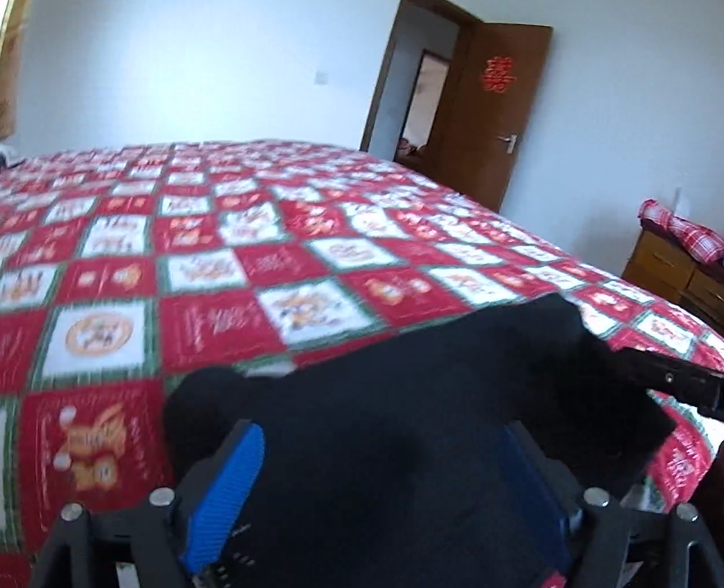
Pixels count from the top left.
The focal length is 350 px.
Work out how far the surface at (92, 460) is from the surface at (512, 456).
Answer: 0.18 m
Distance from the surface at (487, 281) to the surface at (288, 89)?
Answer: 2.23 m
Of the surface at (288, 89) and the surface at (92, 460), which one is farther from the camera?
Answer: the surface at (288, 89)
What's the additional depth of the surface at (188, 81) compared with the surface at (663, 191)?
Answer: 0.26 m
